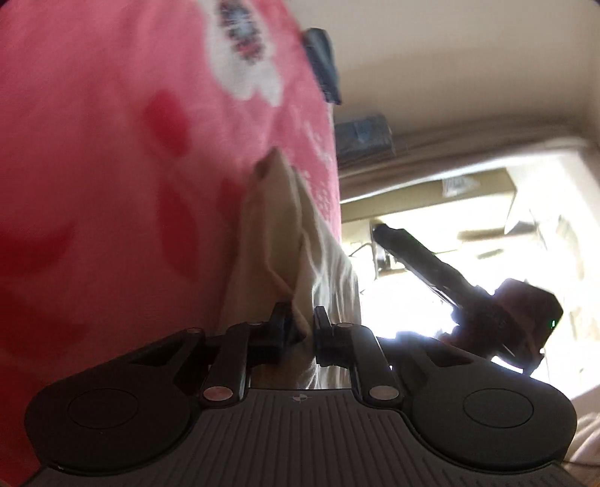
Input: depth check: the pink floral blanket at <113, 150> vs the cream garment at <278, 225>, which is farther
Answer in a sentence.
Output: That's the cream garment.
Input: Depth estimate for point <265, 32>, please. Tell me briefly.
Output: Maybe 13.6 inches.
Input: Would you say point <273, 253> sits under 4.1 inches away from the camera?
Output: no
